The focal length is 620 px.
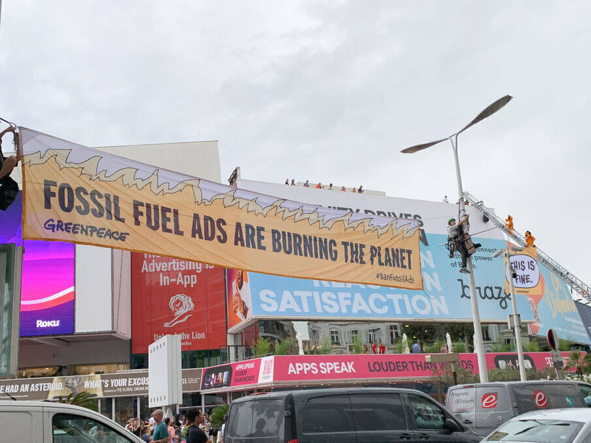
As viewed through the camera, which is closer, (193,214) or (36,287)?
(193,214)

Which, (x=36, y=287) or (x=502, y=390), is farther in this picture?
(x=36, y=287)

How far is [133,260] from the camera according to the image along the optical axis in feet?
163

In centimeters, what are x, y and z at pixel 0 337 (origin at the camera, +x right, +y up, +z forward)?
(-455, -179, 953)

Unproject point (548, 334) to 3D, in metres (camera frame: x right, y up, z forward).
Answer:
(7.97, -3.54, 19.70)

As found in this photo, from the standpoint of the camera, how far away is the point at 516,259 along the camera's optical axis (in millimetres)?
46346

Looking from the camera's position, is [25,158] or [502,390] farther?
[502,390]

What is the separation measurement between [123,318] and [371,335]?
61.2 ft

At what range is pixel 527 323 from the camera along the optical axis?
4491cm

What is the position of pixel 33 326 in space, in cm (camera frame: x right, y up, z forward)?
(-1794, -716, 4230)

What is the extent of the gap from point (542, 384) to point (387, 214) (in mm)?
33461

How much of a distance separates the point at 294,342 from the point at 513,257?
20.8 meters

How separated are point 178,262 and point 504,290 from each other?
24.8 m

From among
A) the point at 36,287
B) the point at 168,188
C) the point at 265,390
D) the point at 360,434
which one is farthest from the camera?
the point at 36,287

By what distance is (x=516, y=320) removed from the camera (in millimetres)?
21681

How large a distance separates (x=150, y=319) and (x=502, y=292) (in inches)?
1041

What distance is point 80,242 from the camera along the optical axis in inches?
426

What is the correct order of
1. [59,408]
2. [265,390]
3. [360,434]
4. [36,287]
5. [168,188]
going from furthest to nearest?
[36,287] > [265,390] > [168,188] > [360,434] > [59,408]

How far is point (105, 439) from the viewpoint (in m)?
6.80

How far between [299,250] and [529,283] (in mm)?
36240

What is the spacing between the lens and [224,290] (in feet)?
152

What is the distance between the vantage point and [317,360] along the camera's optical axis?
1274 inches

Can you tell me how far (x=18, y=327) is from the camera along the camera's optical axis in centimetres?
969
